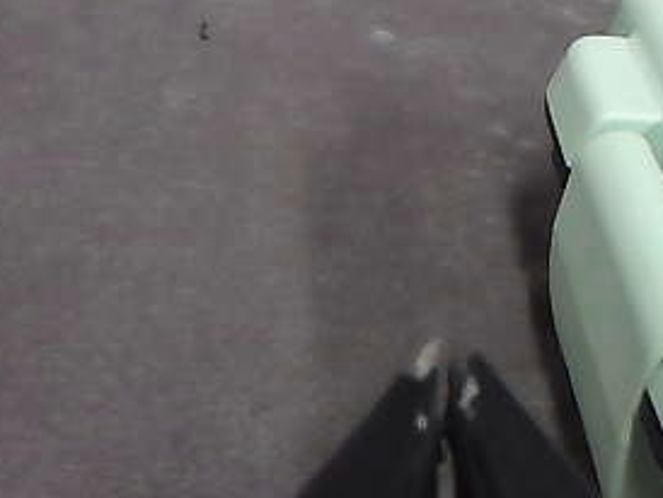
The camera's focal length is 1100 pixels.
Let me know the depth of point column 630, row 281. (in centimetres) 24 centimetres.
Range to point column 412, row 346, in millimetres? 315 millimetres.
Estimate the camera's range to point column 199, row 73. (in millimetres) 423 millimetres.
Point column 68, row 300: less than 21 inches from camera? Yes.
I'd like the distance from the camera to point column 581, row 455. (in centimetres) 29 centimetres.
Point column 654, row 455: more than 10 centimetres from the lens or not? Yes.
